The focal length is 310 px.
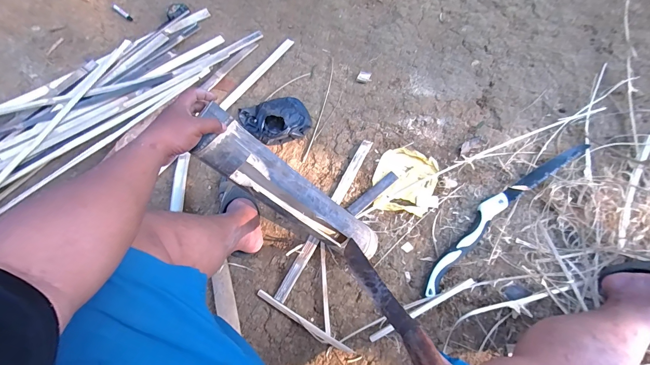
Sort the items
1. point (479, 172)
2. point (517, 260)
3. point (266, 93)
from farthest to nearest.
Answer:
1. point (266, 93)
2. point (479, 172)
3. point (517, 260)

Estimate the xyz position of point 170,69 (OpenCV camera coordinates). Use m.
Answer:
(-0.543, -0.399, 1.073)

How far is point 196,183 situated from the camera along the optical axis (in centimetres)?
88.8

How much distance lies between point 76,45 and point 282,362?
1.381 m

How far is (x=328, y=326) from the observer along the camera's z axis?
693 millimetres

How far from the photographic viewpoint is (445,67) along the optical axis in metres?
1.005

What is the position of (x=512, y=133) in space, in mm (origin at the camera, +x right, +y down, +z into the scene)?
(537, -140, 873)

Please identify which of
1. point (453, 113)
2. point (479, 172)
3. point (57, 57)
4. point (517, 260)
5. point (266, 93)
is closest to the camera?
point (517, 260)

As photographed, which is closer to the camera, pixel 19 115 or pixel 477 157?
pixel 477 157

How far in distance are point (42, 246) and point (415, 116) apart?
35.01 inches

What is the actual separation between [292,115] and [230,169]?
1.243 ft

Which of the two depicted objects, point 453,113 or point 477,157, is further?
point 453,113

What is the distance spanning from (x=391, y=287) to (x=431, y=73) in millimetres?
687

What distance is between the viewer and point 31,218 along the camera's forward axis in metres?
0.271

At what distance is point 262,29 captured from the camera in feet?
3.763

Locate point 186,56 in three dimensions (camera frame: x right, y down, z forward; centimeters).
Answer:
(-49.5, -45.1, 109.3)

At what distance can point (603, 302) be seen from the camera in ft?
2.158

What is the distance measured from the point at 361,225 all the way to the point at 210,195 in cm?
44.7

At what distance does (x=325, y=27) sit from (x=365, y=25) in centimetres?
14.6

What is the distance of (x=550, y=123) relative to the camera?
2.871 feet

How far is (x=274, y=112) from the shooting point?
86.6cm

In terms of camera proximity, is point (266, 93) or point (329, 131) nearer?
point (329, 131)

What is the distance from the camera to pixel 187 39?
1.132m
